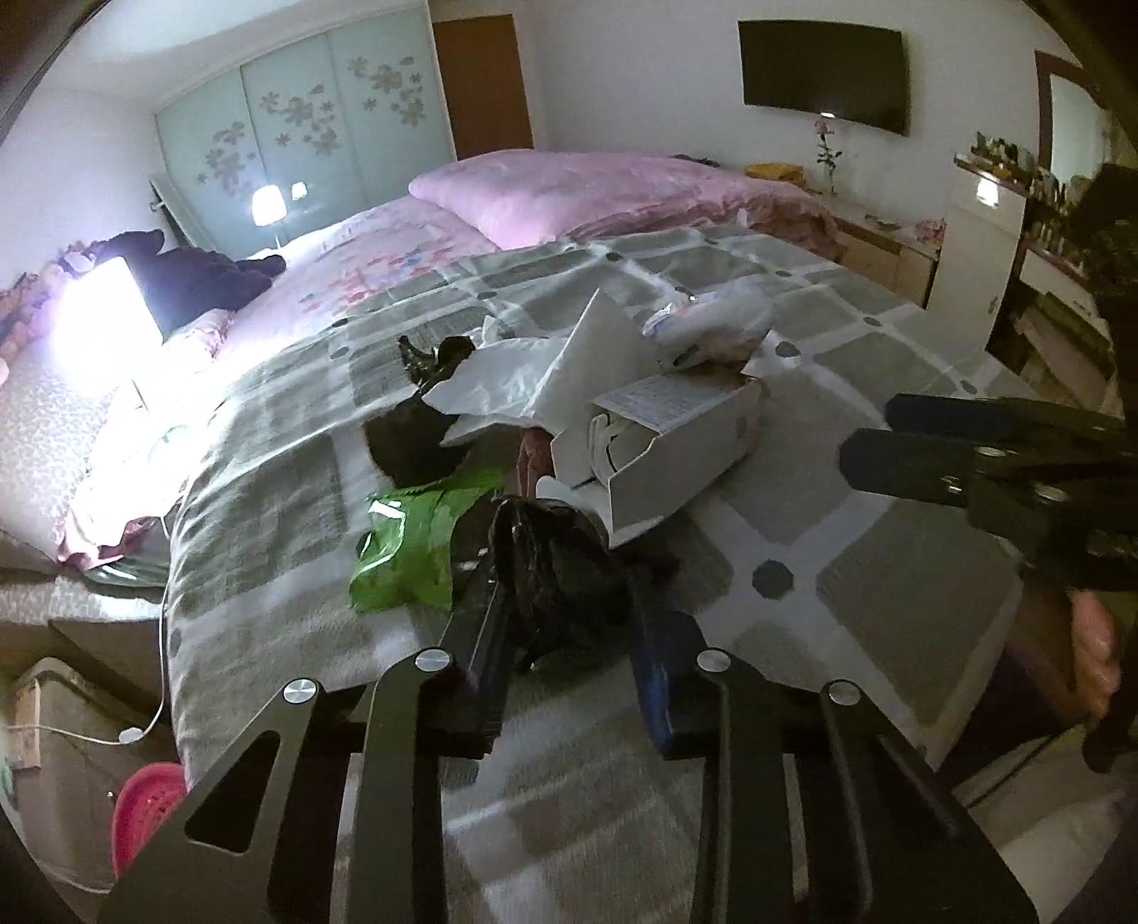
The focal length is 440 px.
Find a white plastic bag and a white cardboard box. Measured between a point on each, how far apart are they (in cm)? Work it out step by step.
White plastic bag: pixel (718, 318), depth ≈ 15.9 cm
White cardboard box: pixel (676, 441), depth ≈ 14.2 cm
Offset in the image plane ≈ 5.5 cm
Depth offset = 15.9 − 14.2 = 1.7 cm
Straight-line distance = √(offset in the image plane² + depth offset²) = √(5.5² + 1.7²) = 5.8 cm
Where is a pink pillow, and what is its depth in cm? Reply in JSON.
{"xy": [569, 192], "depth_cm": 75.5}
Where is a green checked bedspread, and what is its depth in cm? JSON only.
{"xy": [818, 541], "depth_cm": 15.5}
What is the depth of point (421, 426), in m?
0.171
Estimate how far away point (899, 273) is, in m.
1.114
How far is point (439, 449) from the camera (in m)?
0.179
